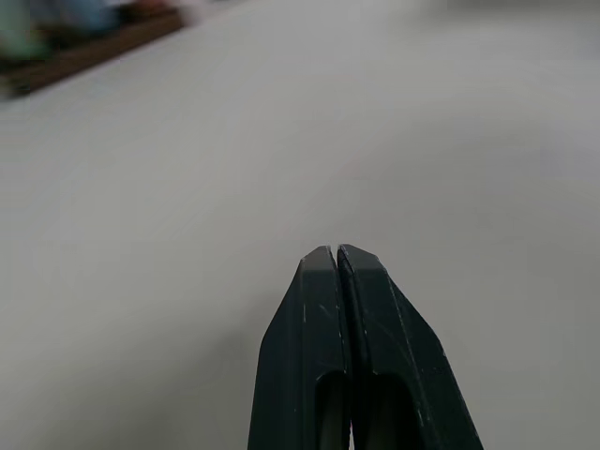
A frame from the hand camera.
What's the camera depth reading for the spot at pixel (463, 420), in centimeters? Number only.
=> 5.4
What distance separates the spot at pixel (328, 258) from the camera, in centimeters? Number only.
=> 8.3
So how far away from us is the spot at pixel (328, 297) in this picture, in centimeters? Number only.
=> 7.0
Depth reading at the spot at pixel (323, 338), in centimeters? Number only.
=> 6.2
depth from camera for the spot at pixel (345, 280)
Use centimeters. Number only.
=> 7.7
